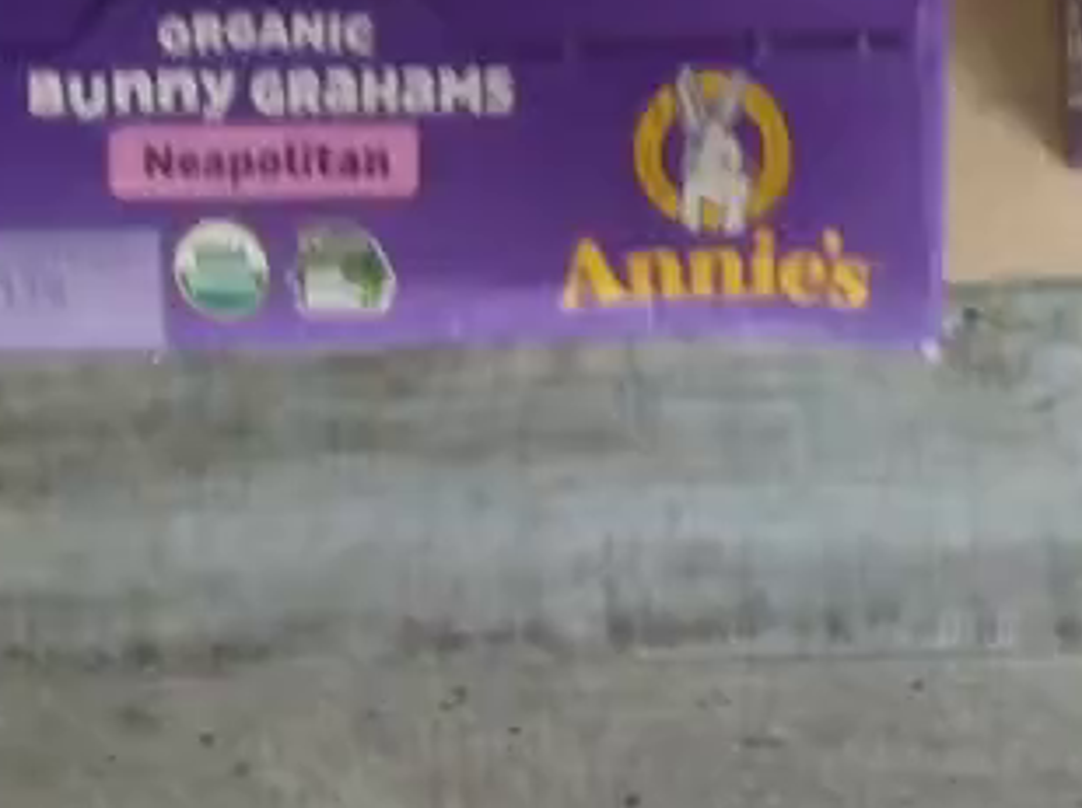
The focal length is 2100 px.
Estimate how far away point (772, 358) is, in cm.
48.1
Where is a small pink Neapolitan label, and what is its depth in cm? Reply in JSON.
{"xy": [267, 162], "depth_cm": 21.2}
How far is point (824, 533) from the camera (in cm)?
47.8
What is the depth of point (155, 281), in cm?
21.4
